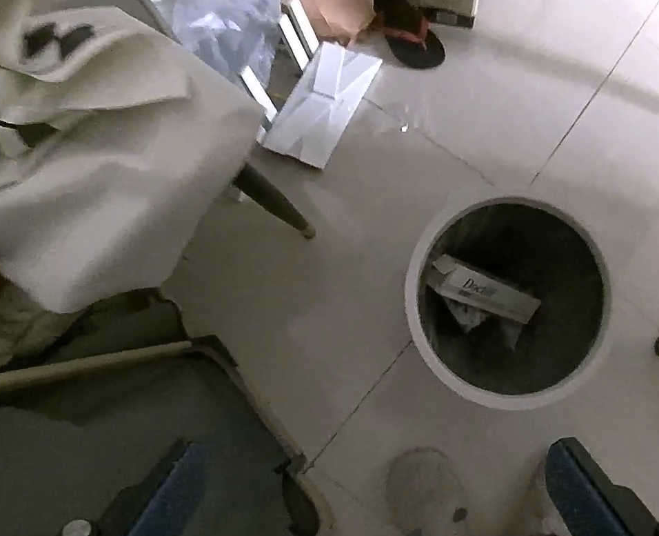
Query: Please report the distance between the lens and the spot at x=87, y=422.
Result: 40.3 cm
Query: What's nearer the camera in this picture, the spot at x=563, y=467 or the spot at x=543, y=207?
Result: The spot at x=563, y=467
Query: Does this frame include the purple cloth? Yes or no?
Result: No
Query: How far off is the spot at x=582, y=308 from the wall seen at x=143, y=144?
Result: Wall not visible
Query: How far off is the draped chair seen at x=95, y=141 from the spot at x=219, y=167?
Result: 11.3 cm
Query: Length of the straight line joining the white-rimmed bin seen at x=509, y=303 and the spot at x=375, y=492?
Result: 40.8 cm
